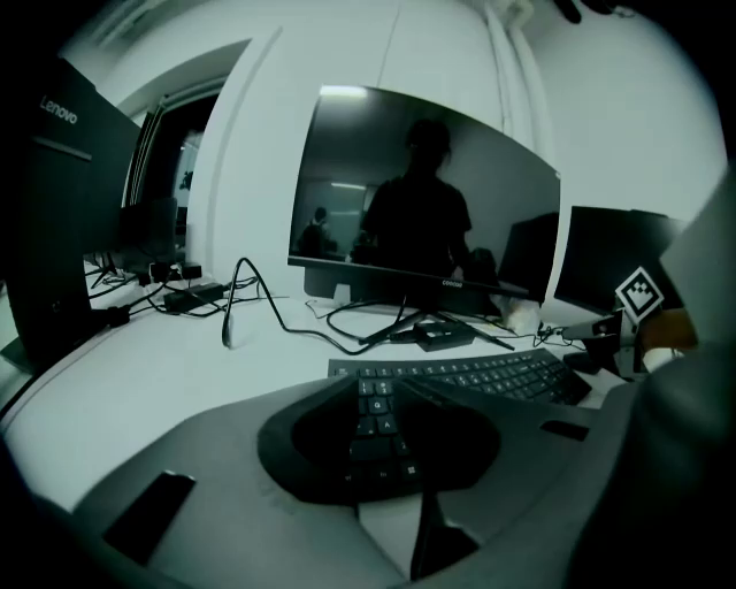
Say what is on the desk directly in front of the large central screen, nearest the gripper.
A black keyboard is in front of the screen.
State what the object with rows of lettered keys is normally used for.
It is used for typing text and commands into a computer.
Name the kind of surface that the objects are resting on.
A white desk.
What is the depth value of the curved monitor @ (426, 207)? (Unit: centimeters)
28.4 cm
